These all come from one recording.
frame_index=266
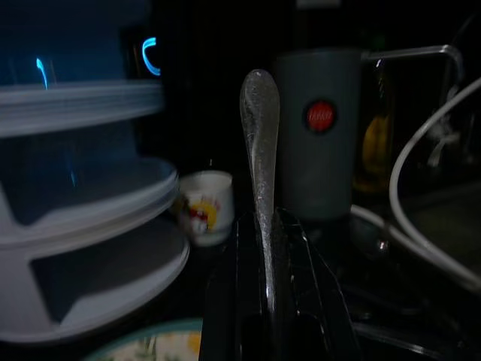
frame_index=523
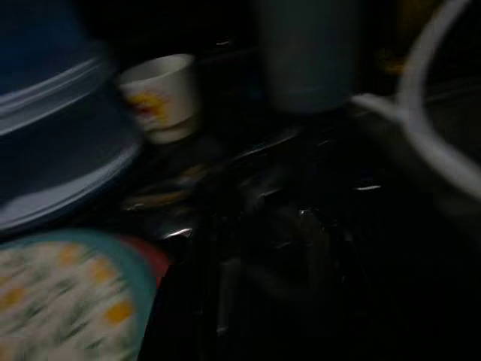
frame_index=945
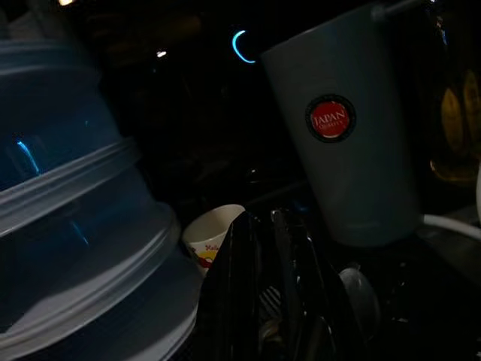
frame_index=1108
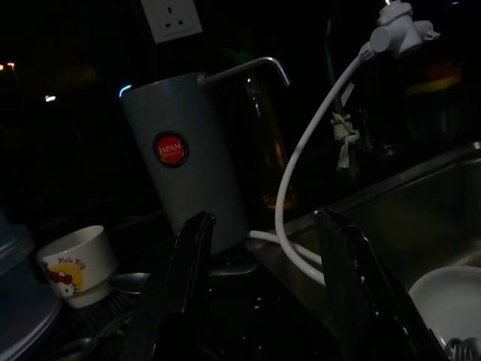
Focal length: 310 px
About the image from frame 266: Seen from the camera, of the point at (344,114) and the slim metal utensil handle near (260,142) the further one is the point at (344,114).
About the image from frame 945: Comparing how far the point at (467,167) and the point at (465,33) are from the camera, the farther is the point at (467,167).
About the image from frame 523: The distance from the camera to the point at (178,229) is 9 inches.
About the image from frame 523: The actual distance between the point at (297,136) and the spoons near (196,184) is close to 5 inches.
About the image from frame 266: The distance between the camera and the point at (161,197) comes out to 12 inches.
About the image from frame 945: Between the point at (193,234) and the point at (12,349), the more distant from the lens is the point at (193,234).
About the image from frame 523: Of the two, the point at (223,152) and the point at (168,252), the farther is the point at (223,152).
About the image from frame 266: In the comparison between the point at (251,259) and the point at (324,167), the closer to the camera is the point at (251,259).
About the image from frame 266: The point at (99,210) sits 10 inches from the camera.
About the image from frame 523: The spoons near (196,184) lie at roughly 11 inches from the camera.
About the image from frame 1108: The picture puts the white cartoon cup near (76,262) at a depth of 14 inches.
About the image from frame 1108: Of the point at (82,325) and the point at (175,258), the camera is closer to the point at (175,258).
